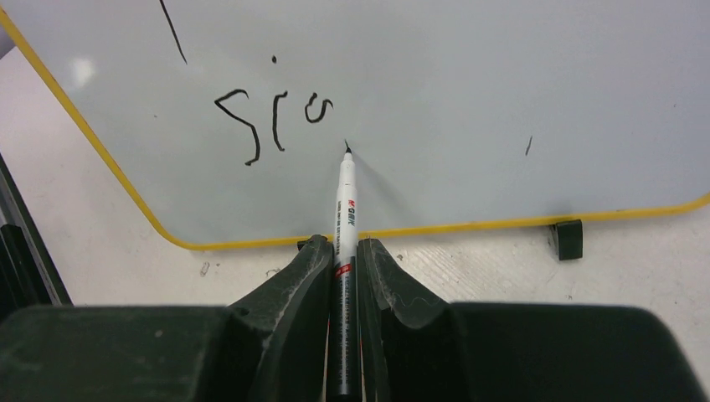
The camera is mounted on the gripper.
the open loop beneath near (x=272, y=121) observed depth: 7.7 in
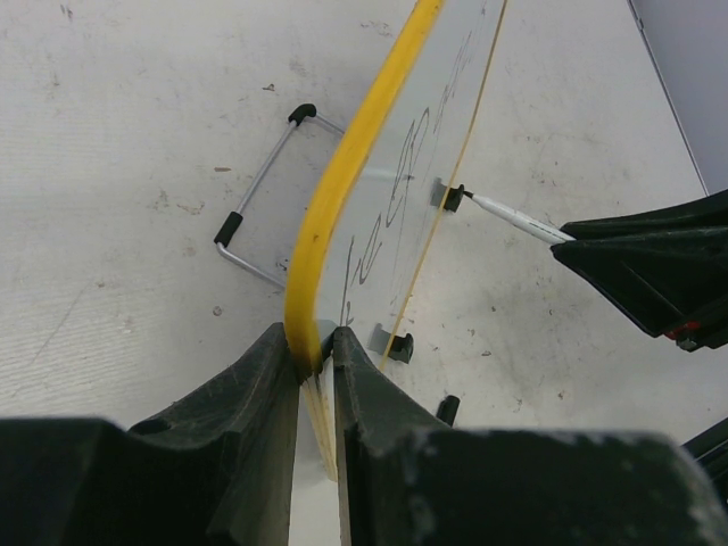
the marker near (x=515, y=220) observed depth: 13.2 in
